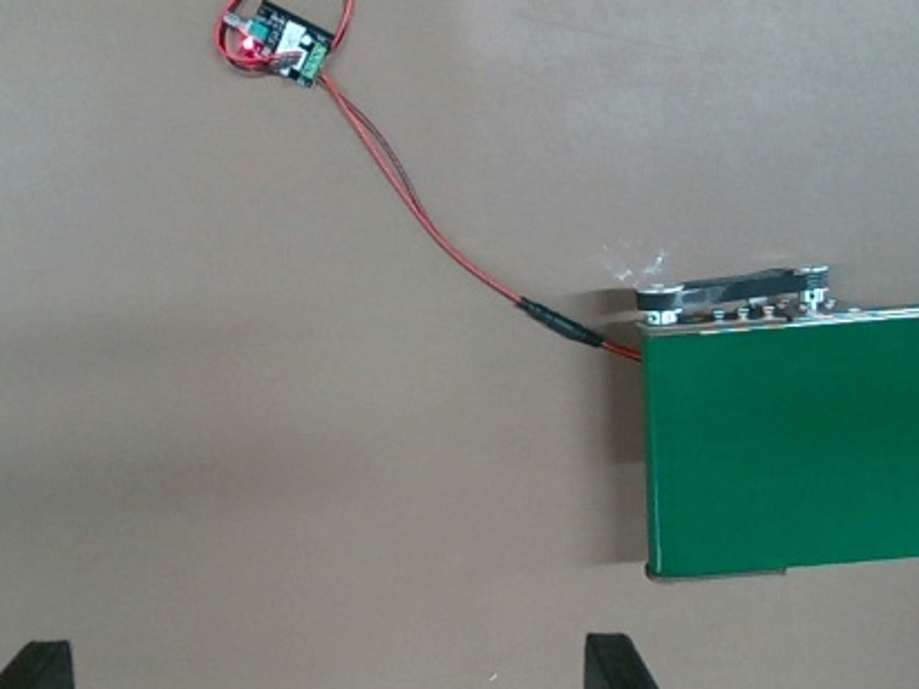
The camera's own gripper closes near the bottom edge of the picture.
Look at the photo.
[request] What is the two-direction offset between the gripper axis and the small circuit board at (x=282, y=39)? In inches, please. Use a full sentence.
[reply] It's 2.2 inches to the left and 8.1 inches up in the gripper's frame.
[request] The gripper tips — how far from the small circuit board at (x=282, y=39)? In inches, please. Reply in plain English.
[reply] Distance from the fingertips to the small circuit board at (x=282, y=39): 17.1 inches.
